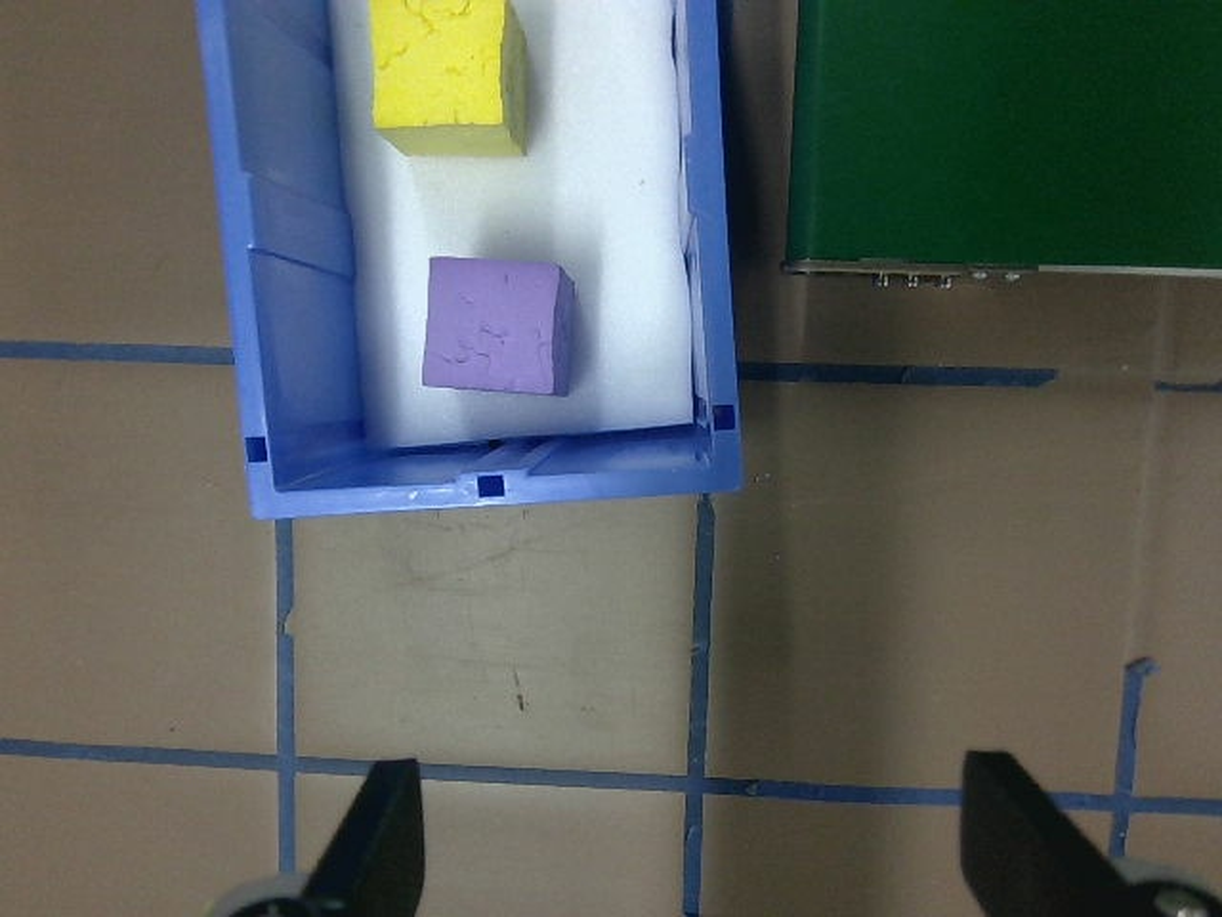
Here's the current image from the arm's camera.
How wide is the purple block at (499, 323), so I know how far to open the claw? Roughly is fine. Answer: To fit around the purple block at (499, 323), the fingers should spread 7 cm.
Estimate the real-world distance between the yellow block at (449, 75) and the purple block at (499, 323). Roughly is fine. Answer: The direct distance between the yellow block at (449, 75) and the purple block at (499, 323) works out to 11 cm.
